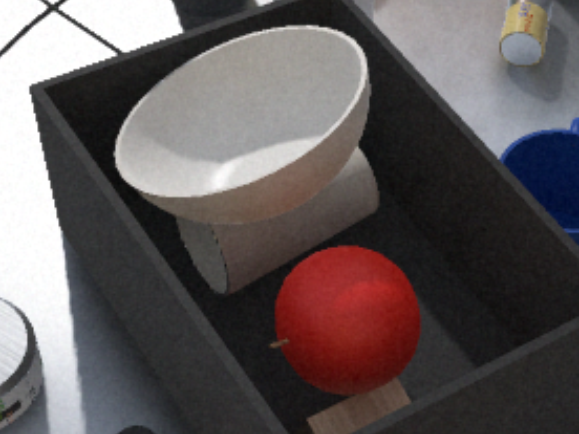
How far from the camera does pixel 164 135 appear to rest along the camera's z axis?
844mm

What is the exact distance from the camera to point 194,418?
2.627 feet

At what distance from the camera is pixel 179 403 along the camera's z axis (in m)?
0.82

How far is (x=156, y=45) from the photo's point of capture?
0.85 m

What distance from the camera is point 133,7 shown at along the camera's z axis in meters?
1.06

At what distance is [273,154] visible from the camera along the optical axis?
2.747ft
